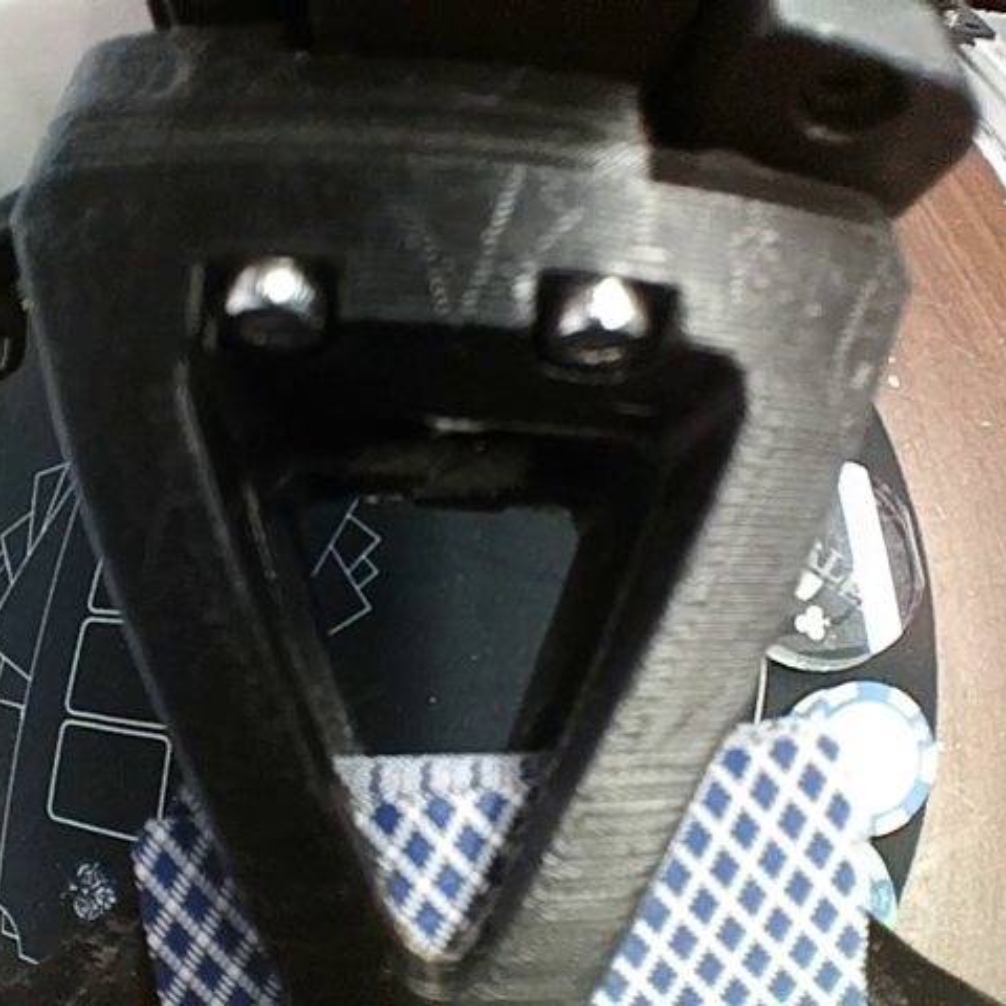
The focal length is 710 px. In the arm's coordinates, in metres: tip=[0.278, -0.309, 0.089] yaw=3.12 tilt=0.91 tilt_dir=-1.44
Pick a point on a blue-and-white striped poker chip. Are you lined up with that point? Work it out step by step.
Blue-and-white striped poker chip: pixel (877, 724)
Where the gripper would land if lowered vertically: (487, 890)
Gap right in the picture: about 0.086 m
Gap up in the picture: about 0.031 m
Picture right, in the arm's axes = (cos(yaw), sin(yaw)) = (cos(3.12), sin(3.12)) = (-1.000, 0.022)
Picture up, in the arm's axes = (-sin(yaw), cos(yaw)) = (-0.022, -1.000)
Move = gap right * picture right + gap up * picture up = 0.086 * (-1.000, 0.022) + 0.031 * (-0.022, -1.000) = (-0.087, -0.029) m
Target = tip + move = (0.278, -0.309) + (-0.087, -0.029) = (0.191, -0.338) m
Distance to move = sqrt((-0.087)^2 + (-0.029)^2) = 0.092 m
Lined up (within 0.02 m)? 0.092 >= 0.02, so no
